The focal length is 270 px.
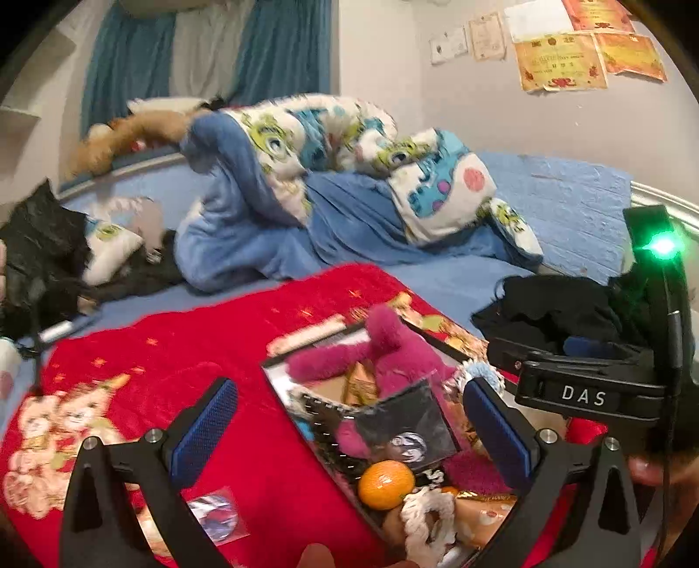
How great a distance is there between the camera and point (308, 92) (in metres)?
1.308

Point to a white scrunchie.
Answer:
[426,520]

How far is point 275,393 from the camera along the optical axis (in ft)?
0.927

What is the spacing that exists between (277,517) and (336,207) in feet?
2.552

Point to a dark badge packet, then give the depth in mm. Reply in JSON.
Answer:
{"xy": [406, 432], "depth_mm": 181}

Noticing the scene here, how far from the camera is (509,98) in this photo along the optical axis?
67.5 centimetres

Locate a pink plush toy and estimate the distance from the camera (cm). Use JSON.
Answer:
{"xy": [393, 349], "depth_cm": 25.3}

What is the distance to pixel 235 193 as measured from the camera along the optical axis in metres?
0.631

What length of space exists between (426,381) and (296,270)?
0.564m

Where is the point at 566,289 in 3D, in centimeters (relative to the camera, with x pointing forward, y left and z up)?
(38.5, -40.9, 1.9)

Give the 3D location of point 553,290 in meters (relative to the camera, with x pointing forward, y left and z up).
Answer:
(0.405, -0.390, 0.017)

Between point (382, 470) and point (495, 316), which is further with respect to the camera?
point (495, 316)

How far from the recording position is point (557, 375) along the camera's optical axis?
0.097 m

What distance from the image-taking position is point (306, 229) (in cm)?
75.8

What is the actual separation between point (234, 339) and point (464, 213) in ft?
2.348

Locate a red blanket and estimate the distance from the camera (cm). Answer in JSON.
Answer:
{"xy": [144, 375], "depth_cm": 33.8}

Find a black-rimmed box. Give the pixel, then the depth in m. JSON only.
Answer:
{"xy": [279, 372], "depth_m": 0.332}

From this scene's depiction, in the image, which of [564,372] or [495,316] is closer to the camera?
[564,372]

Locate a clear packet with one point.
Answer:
(216,515)

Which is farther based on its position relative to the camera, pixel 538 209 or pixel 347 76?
pixel 347 76

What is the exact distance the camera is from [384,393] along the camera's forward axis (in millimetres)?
239

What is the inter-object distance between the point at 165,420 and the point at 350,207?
0.727 m

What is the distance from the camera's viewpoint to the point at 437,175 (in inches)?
28.73
